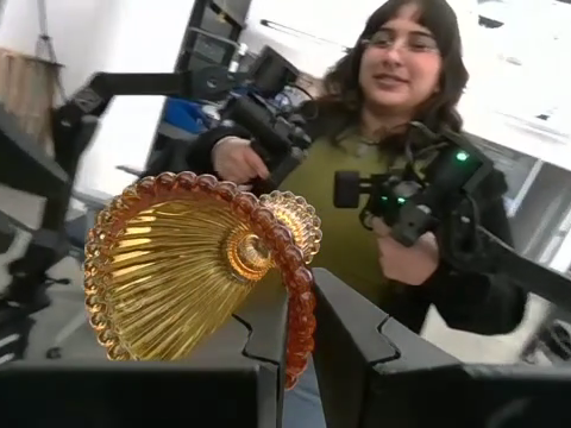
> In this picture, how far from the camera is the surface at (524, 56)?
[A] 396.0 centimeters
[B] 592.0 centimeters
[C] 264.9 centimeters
A
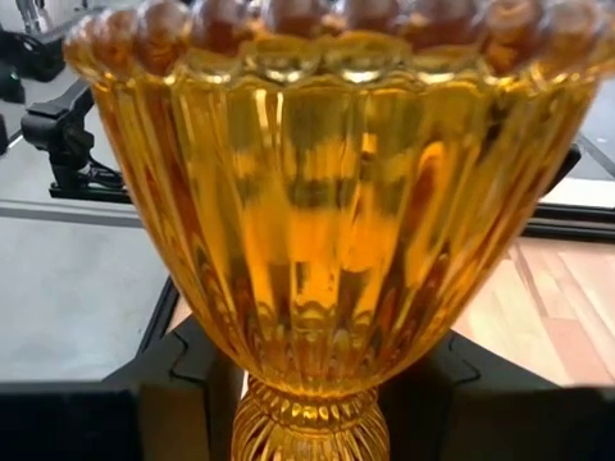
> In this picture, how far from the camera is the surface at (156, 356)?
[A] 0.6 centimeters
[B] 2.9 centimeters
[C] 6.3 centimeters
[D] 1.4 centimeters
C
